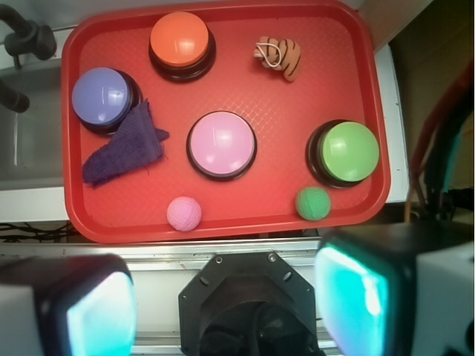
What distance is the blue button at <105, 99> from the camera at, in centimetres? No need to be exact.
Approx. 29 centimetres
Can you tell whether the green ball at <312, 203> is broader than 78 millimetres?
No
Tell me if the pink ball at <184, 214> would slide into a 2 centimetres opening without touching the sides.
No
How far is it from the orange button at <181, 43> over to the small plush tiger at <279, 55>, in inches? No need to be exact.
Approx. 5 inches
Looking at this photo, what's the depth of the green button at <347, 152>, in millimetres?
Approx. 281 millimetres
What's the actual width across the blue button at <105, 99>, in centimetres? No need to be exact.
Approx. 7 centimetres
